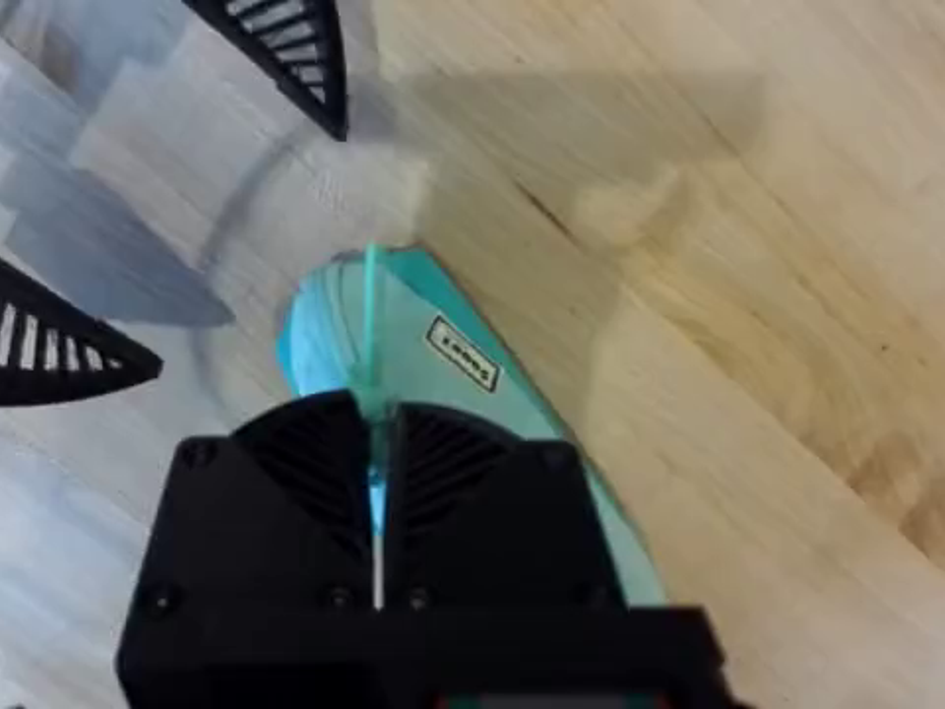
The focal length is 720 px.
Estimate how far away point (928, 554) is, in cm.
32.6
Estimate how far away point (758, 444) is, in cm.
31.5
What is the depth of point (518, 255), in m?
0.296
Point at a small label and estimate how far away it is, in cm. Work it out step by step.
Pixel: (447, 341)
Edge pixels: (430, 327), (496, 383)
Apparent size = √((496 − 430)² + (383 − 327)²) = 87 px
True size ≈ 3.1 cm
Depth = focal length × true size / apparent size = 720 × 3.1 / 87 = 25.7 cm
